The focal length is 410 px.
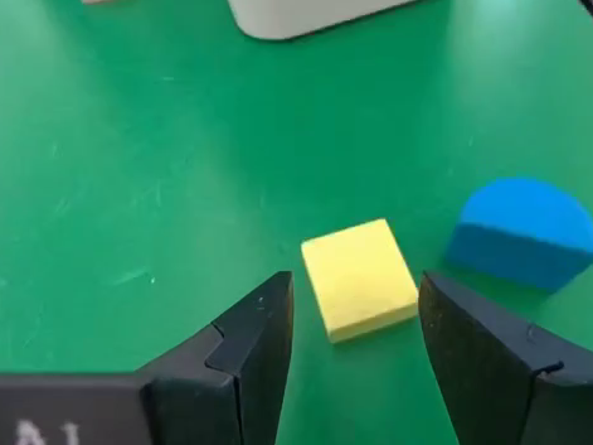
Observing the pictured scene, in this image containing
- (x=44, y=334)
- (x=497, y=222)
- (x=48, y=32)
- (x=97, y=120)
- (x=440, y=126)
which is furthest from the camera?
(x=48, y=32)

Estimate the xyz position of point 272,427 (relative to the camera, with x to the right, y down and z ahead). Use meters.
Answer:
(-0.005, 0.041, 0.082)

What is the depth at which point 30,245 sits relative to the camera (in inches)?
6.47

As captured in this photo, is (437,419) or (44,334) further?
(44,334)

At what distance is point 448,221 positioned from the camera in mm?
147

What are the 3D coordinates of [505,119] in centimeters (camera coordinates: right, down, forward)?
(8.9, -4.4, 16.8)

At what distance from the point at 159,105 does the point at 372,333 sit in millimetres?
145

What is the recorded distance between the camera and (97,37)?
23.1cm

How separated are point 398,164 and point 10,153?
17.4 cm

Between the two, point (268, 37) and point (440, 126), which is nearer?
point (440, 126)

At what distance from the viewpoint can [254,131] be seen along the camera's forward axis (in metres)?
0.182

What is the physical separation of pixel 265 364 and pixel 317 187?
3.90 inches

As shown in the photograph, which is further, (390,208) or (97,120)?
(97,120)

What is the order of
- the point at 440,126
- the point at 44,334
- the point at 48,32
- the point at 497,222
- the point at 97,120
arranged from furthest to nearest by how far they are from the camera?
the point at 48,32, the point at 97,120, the point at 440,126, the point at 44,334, the point at 497,222

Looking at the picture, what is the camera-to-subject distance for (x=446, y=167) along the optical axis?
0.160 m

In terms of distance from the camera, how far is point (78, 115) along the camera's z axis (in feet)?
0.656

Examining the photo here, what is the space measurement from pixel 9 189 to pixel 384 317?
16.6 centimetres

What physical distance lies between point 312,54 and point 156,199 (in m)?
0.105

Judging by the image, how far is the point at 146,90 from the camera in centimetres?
20.4

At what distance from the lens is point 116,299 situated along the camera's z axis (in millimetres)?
148

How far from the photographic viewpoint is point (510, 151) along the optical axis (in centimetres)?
16.0

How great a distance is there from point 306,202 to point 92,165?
9.7 cm

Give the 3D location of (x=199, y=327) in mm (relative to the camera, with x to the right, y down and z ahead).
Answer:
(-32, 35, 139)
